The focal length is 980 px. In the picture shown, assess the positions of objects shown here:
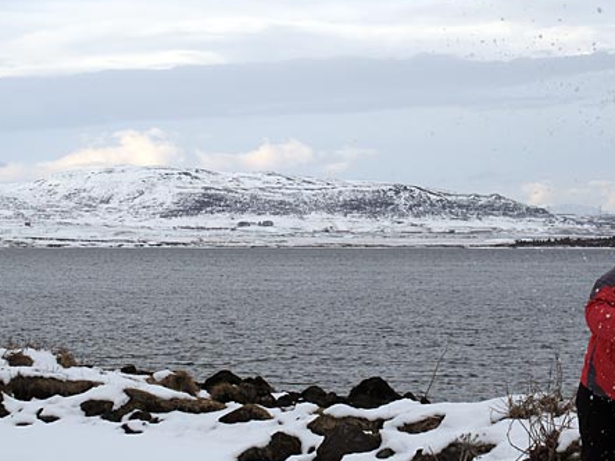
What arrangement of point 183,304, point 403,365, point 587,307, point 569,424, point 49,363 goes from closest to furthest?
point 587,307 → point 569,424 → point 49,363 → point 403,365 → point 183,304

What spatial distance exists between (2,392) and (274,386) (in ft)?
41.0

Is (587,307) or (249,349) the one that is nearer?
(587,307)

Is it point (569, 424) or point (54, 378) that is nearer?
point (569, 424)

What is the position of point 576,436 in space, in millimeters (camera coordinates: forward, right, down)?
(8635, 2368, 1814)

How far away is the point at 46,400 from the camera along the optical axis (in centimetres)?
1456

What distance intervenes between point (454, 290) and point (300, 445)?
192ft

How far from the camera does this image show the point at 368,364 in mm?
30916

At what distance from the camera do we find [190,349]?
35399mm

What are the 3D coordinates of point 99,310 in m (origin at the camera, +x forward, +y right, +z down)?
(51.08, -10.94, 4.20)

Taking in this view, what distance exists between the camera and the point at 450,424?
11.5m

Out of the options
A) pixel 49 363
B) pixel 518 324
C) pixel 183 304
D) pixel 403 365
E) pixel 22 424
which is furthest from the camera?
pixel 183 304

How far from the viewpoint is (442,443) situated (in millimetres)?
10544

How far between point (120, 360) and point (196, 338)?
6.24 m

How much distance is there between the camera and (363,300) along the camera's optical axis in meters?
58.7

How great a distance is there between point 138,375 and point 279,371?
10099mm

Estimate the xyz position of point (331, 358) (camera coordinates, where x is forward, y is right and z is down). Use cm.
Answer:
(3231, 78, 425)

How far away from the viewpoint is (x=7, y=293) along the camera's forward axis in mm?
65389

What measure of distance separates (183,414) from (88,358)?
66.0 ft

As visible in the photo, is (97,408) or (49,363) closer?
(97,408)

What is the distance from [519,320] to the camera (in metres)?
45.6

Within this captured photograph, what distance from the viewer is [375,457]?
10.5m

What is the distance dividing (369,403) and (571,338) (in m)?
23.2
